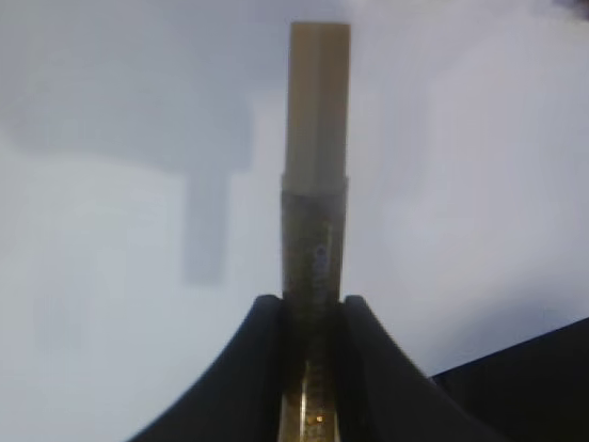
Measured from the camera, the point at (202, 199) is 19 cm away.
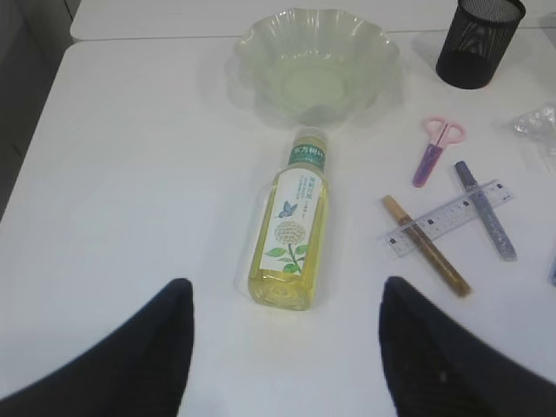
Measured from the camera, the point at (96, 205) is 48 cm away.
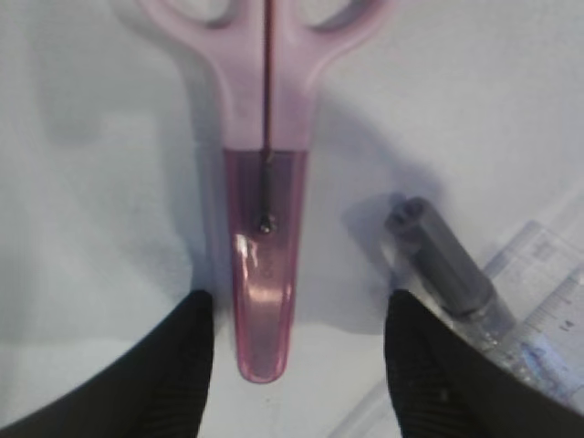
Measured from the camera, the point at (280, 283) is 11 cm away.
